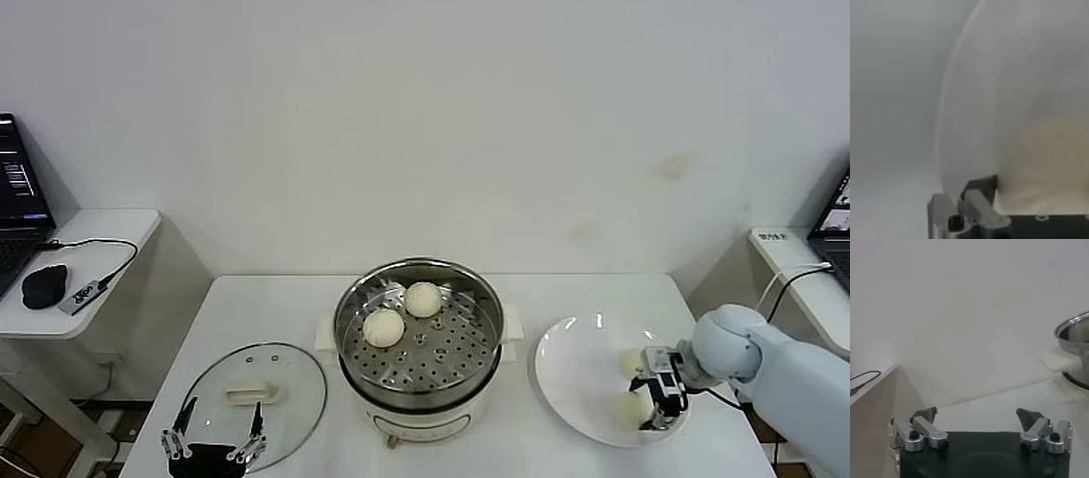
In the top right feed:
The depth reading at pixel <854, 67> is 25 centimeters.
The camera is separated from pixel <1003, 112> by 24 centimeters.
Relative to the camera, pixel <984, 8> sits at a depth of 23 centimeters.
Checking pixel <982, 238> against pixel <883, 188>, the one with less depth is pixel <982, 238>.
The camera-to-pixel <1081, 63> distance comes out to 24 centimeters.
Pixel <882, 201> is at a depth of 25 centimeters.
